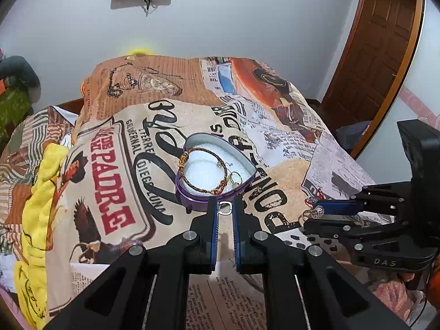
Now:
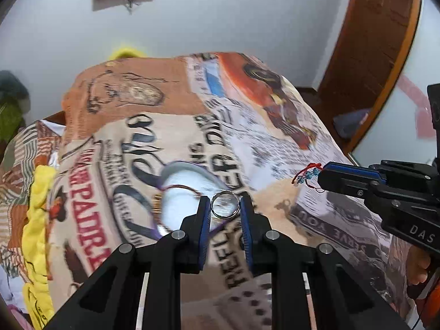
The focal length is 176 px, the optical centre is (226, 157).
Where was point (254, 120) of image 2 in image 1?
[264, 116]
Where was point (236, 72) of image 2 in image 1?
[247, 76]
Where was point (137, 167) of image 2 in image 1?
[161, 138]
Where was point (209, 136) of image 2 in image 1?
[227, 120]
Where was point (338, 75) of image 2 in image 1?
[342, 87]
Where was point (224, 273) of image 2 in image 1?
hidden
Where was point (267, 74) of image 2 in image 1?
[276, 80]
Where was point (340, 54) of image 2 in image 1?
[345, 67]
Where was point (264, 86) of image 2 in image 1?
[273, 89]
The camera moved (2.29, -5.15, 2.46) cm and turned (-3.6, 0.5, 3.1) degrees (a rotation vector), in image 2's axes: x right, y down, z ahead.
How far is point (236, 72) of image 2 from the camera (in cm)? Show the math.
Same point in image 1: (247, 76)
Lens distortion: too large to triangulate
Depth by eye ~ 57.9 cm
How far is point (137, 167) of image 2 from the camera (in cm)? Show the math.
Same point in image 1: (161, 138)
Lens distortion: too large to triangulate
Depth by eye ~ 21.9 cm
